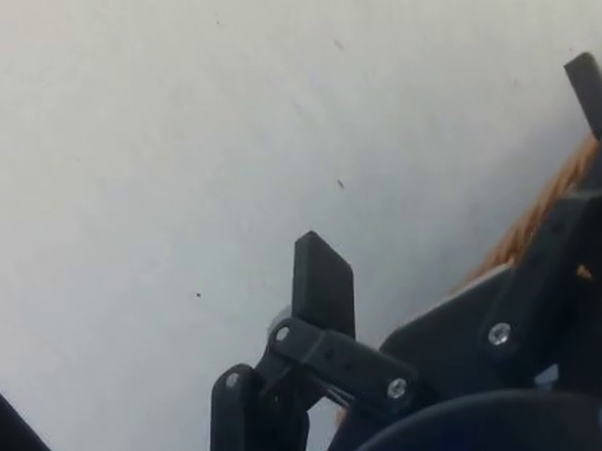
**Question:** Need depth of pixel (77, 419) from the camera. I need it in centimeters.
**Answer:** 55.7

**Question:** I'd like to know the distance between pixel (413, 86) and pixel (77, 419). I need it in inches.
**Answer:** 12.6

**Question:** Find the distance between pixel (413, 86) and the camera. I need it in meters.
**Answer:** 0.394

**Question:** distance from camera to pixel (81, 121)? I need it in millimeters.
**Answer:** 450

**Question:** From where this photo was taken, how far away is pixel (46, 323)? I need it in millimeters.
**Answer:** 523

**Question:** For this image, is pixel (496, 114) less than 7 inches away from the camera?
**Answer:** no

